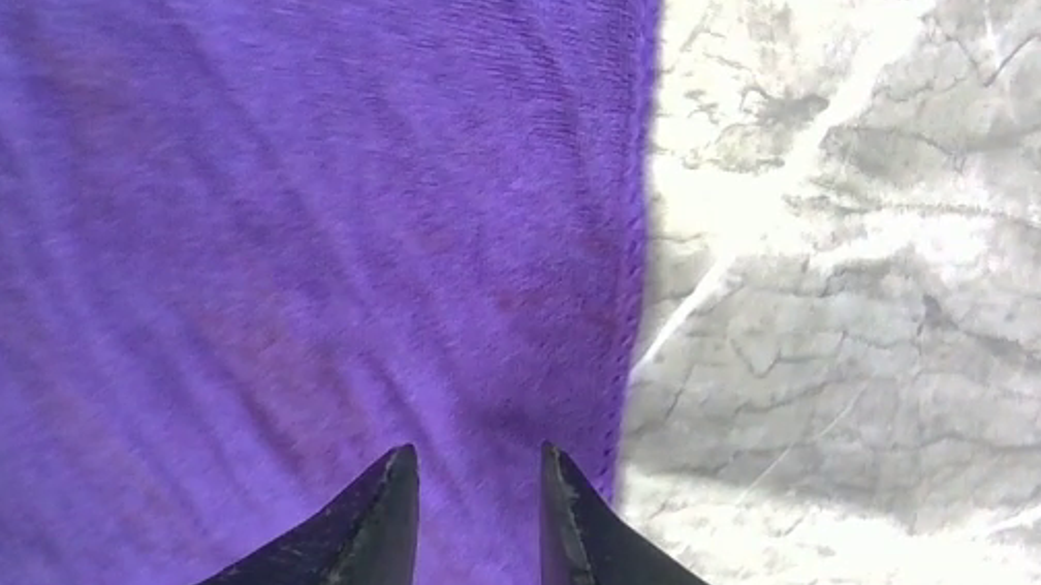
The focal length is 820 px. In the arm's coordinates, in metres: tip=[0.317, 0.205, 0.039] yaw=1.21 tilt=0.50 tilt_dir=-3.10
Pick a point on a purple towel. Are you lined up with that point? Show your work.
Purple towel: at (232, 180)
Going straight down, the gripper lands at: (501, 414)
Gap right in the picture ~ -0.053 m
Gap up in the picture ~ 0.047 m
Picture right, in the arm's axes = (cos(yaw), sin(yaw)) = (cos(1.21), sin(1.21)) = (0.353, 0.936)
Picture up, in the arm's axes = (-sin(yaw), cos(yaw)) = (-0.936, 0.353)
Move = gap right * picture right + gap up * picture up = -0.053 * (0.353, 0.936) + 0.047 * (-0.936, 0.353) = (-0.063, -0.033) m
New position = tip + move = (0.317, 0.205) + (-0.063, -0.033) = (0.254, 0.172) m
Distance to move = sqrt((-0.063)**2 + (-0.033)**2) = 0.071 m
Lined up (within 0.02 m)? 0.071 >= 0.02, so no
